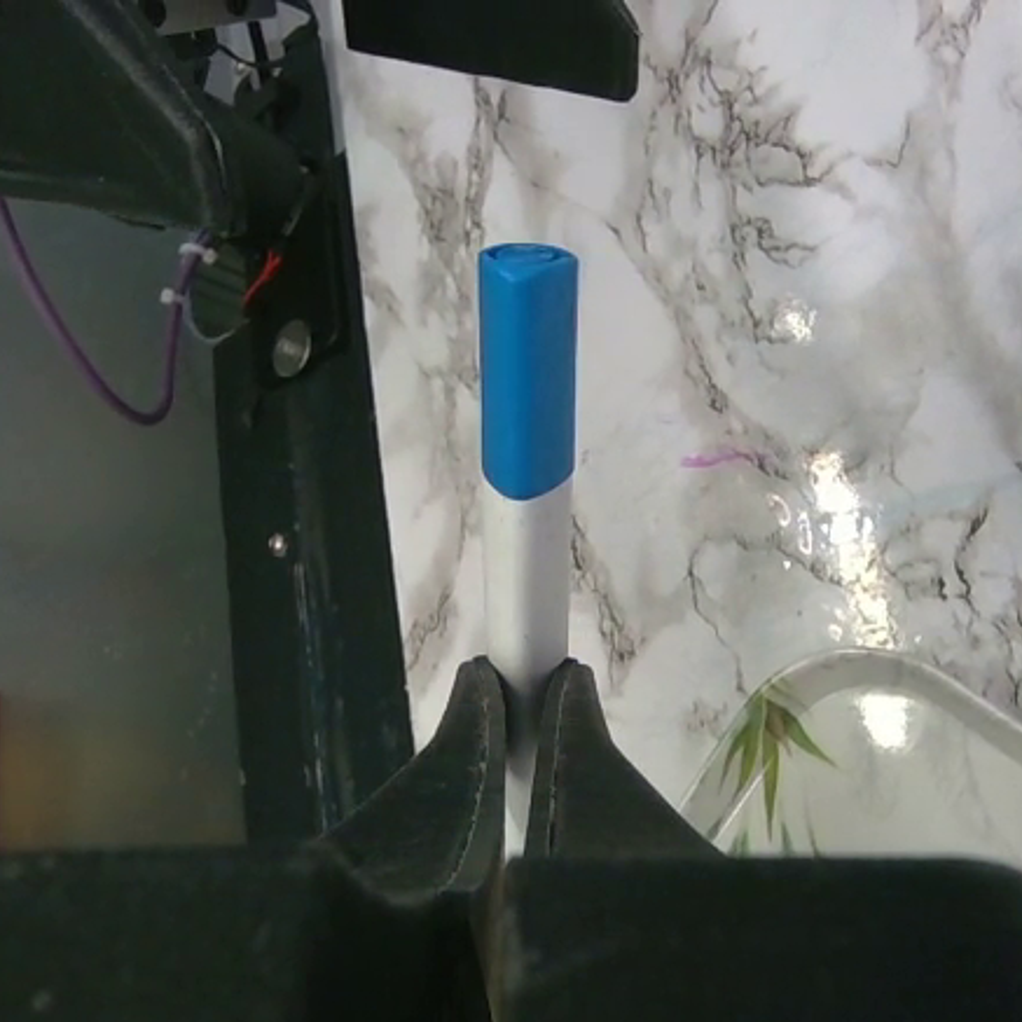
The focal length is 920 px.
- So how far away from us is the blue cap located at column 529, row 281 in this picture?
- 10.6cm
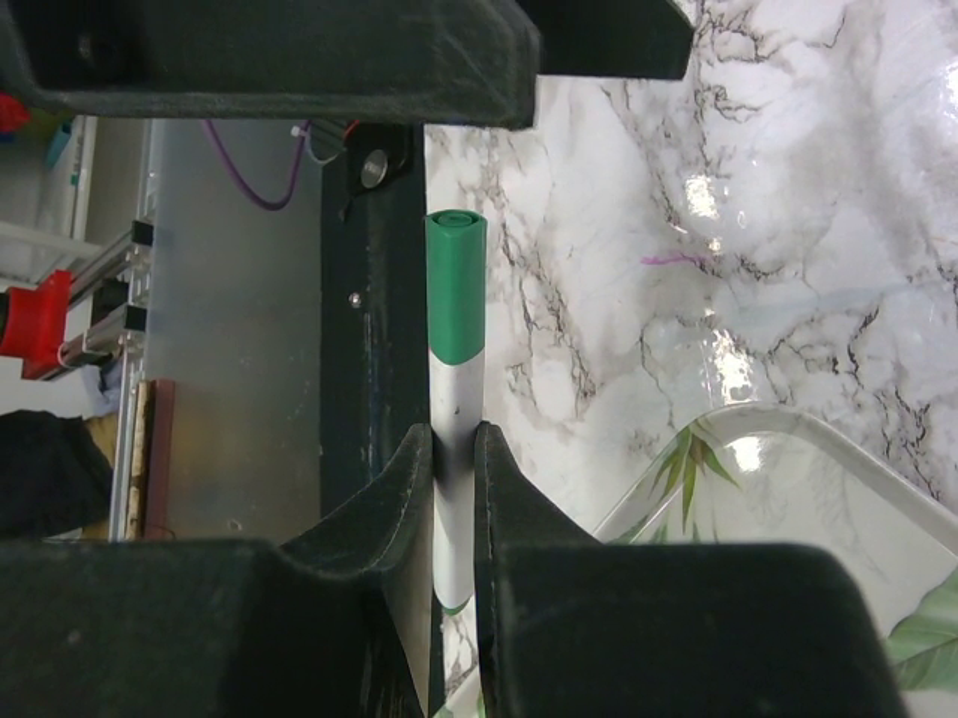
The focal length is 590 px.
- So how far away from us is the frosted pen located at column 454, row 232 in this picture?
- 11.1cm
